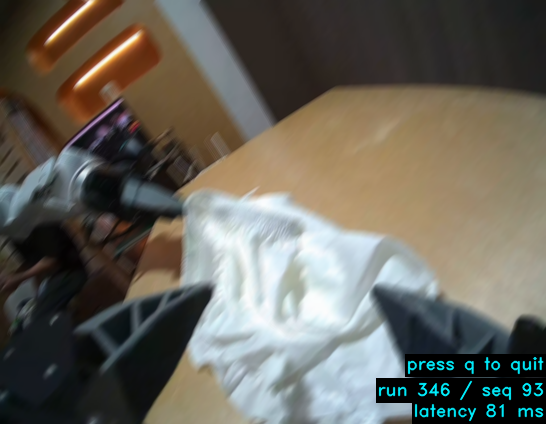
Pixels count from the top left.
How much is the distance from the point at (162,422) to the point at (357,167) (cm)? 32.1
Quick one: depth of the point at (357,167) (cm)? 30.4
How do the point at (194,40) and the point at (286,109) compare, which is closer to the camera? point at (194,40)
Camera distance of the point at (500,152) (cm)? 19.0
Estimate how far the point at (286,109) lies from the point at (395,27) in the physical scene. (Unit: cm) 131.7
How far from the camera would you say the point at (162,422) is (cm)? 17.1
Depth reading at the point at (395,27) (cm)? 96.6
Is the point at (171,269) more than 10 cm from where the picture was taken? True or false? true
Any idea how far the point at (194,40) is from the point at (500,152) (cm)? 158.9
